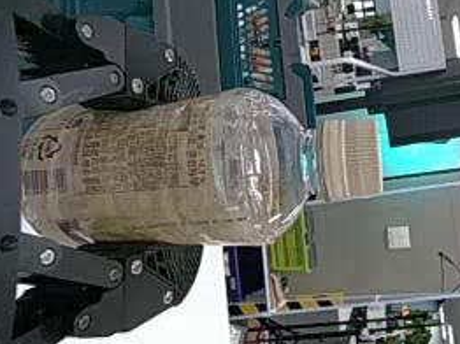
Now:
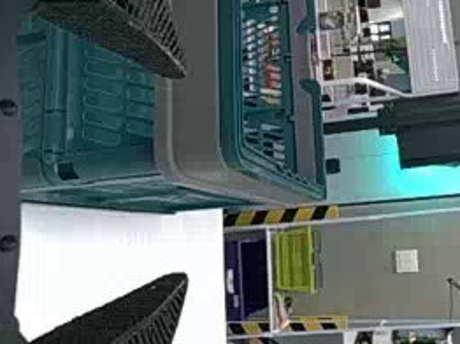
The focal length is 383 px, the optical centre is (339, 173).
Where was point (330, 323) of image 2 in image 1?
[326, 301]
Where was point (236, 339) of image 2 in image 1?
[234, 320]
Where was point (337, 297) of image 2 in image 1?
[332, 275]
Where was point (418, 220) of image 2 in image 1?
[409, 197]
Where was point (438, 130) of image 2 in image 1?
[426, 108]
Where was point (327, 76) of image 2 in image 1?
[314, 57]
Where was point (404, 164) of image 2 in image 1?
[393, 142]
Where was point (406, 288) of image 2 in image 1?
[398, 264]
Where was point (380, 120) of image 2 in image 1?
[367, 99]
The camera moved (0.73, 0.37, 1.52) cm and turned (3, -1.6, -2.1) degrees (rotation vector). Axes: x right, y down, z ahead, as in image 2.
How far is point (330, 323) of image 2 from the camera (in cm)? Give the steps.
In image 1: (326, 301)
Lens distortion: small
Without the rotation = (326, 301) rotated by (-3, 1.6, 2.1) degrees = (331, 323)
Disparity in x = 331 - 330 = 1 px, too small to triangulate
Depth ≈ 216.2 cm
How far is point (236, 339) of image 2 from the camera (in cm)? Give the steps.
In image 1: (234, 320)
Lens distortion: small
Without the rotation = (234, 320) rotated by (-3, 1.6, 2.1) degrees = (238, 338)
Disparity in x = 238 - 236 = 2 px, too small to triangulate
Depth ≈ 229.0 cm
